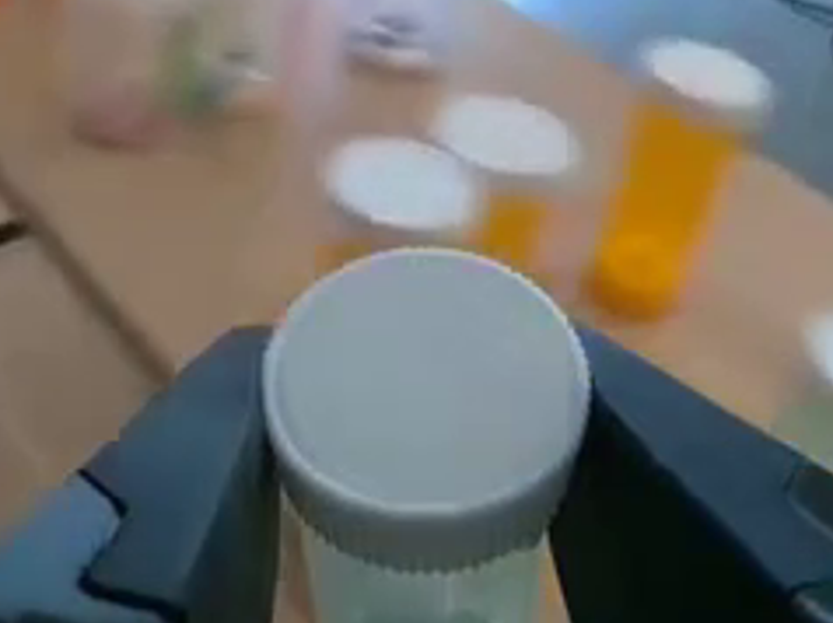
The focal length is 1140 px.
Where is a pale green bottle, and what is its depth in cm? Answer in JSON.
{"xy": [418, 491], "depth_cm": 8.1}
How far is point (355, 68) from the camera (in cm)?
34.4
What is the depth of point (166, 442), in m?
0.08
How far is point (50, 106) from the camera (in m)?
0.31
